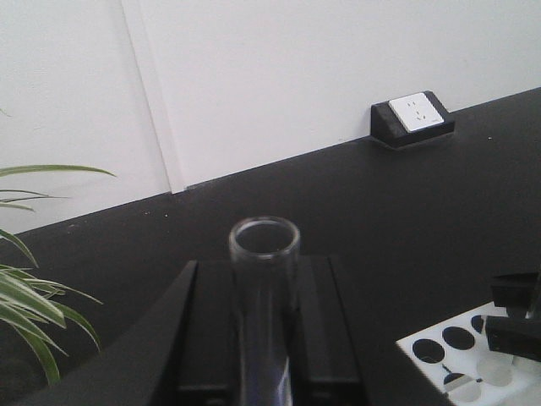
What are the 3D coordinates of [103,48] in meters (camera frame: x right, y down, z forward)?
(-0.247, -0.216, 0.660)

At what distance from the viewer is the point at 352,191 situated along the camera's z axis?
72.5cm

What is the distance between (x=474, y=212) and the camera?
24.86 inches

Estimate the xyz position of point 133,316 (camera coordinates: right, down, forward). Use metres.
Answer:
(-0.159, 0.164, 0.527)

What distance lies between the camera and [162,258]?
0.62 m

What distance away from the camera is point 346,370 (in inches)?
2.90

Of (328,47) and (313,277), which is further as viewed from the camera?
(328,47)

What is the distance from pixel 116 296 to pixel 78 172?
0.27 meters

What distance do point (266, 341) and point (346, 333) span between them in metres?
0.02

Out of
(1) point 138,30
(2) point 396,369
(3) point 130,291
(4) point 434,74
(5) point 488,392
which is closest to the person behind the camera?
(2) point 396,369

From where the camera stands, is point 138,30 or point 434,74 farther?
point 434,74

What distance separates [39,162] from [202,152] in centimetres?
27.5

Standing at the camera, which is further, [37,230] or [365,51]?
[365,51]

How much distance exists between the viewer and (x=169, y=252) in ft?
2.08

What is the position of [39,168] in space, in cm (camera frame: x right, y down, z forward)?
(-18.3, -1.4, 34.8)

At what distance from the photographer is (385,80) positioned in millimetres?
876

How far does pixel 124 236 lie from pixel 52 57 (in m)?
0.30

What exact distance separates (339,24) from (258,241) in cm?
77.6

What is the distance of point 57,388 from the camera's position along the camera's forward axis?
0.213ft

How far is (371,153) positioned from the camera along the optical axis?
2.759 feet

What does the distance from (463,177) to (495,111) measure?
0.33 meters

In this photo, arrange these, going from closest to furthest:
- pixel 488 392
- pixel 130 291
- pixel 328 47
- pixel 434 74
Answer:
pixel 488 392, pixel 130 291, pixel 328 47, pixel 434 74

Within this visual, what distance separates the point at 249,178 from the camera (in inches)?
31.89
